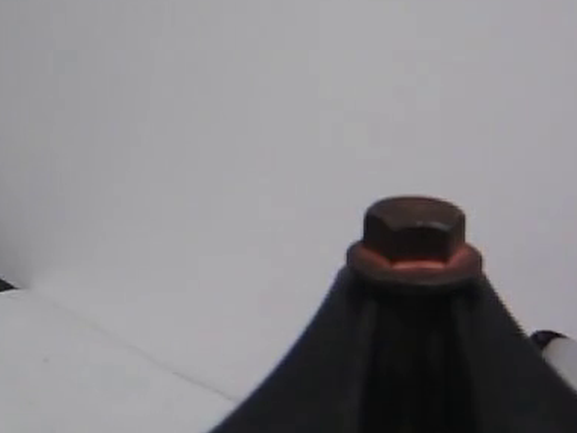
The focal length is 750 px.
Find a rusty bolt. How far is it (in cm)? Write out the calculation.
Position in the image: (414, 236)
Edge pixels: (359, 240), (464, 240)
Size in pixels = 464 − 359 = 105 px
Actual size ≈ 1.5 cm
Depth = focal length × actual size / size in pixels = 750 × 1.5 / 105 = 10.7 cm
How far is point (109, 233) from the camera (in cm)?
69.3
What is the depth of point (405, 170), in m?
0.583
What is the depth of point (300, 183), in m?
0.619
